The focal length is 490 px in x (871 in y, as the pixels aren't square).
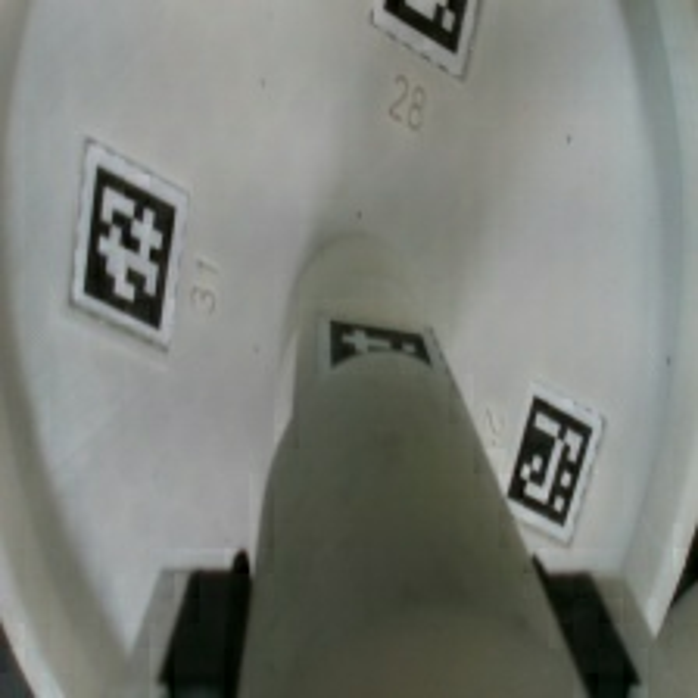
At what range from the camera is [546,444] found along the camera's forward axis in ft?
0.523

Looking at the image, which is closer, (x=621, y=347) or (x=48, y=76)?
(x=48, y=76)

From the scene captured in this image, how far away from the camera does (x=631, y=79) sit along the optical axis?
0.142 meters

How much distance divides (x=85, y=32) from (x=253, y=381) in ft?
0.224

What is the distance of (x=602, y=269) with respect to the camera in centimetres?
15.3

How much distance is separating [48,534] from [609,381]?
17.7 centimetres

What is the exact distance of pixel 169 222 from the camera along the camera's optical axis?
0.455 ft

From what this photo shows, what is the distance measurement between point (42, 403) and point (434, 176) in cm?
12.0

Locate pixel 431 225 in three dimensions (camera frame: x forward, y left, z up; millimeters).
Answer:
(130, -20, 17)

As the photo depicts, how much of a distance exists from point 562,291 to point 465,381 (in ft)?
0.135

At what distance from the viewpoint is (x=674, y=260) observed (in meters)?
0.152

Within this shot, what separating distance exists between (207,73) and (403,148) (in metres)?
0.055

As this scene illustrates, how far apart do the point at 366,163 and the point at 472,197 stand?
3.0cm

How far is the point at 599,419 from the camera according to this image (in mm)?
162

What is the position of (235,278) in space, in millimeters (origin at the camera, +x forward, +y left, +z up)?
(144, 35, 11)

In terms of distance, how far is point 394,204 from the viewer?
13.5 centimetres

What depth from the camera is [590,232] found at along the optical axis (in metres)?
0.150

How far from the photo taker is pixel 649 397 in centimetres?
16.1

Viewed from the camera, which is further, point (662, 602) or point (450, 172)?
point (662, 602)

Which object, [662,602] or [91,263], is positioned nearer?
[91,263]

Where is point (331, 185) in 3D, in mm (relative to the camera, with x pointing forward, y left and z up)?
(140, 6, 25)
